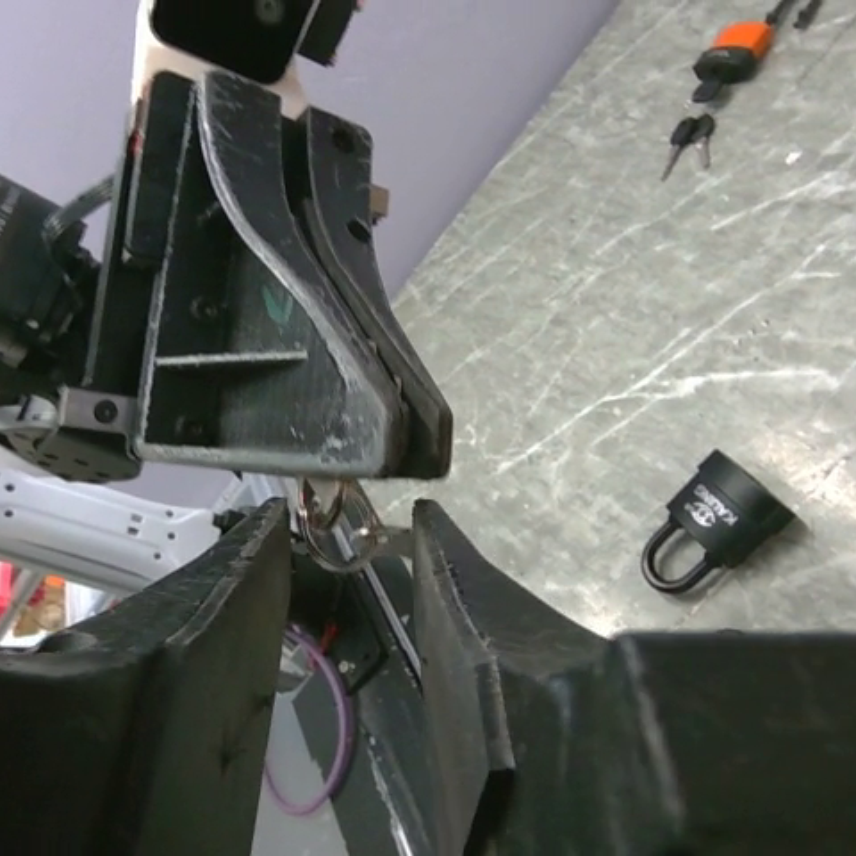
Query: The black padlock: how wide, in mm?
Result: Probably around 51mm.
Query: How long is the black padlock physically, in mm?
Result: Approximately 86mm.
